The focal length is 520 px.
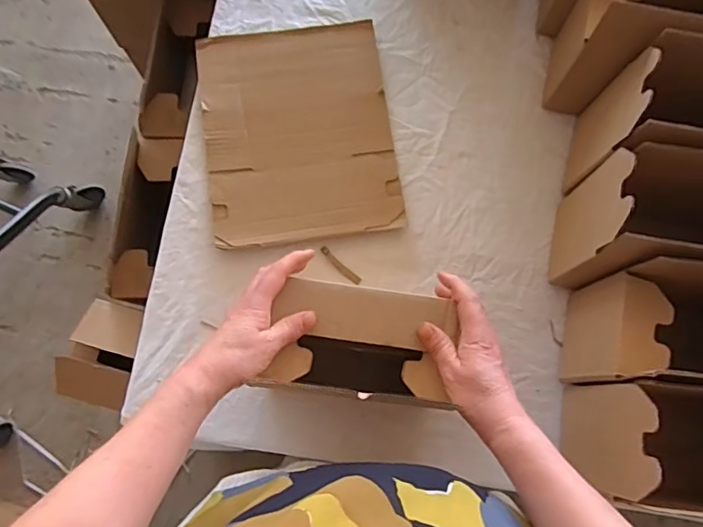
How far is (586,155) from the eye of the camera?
0.615 metres

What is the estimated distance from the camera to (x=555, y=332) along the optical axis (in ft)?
2.091

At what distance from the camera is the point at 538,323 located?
64.3cm

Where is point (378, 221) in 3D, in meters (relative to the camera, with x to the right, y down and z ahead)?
(0.033, -0.052, 0.643)

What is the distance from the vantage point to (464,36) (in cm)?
71.5

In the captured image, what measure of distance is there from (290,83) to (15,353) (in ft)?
3.697

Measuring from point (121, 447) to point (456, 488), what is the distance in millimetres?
241

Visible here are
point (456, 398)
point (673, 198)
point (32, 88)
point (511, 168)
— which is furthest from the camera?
point (32, 88)

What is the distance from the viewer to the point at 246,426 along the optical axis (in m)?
0.602

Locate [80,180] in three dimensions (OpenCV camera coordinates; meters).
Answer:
(-0.787, -0.241, 1.507)

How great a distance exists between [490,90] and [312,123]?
0.240 metres

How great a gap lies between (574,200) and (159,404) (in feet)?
1.643

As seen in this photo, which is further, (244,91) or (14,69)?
(14,69)

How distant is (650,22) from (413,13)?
0.306 m

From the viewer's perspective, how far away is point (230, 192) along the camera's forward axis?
0.649 meters

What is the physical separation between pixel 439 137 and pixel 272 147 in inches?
8.47

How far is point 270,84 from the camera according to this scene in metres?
0.689

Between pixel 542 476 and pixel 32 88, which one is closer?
pixel 542 476

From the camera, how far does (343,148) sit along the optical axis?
0.665 meters

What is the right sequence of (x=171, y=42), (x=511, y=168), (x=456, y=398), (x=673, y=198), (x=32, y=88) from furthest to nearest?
(x=32, y=88) → (x=171, y=42) → (x=511, y=168) → (x=673, y=198) → (x=456, y=398)

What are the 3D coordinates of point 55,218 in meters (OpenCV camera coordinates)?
(-0.791, -0.119, 1.382)

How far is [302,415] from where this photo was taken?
616 mm

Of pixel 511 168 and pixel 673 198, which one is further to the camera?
pixel 511 168
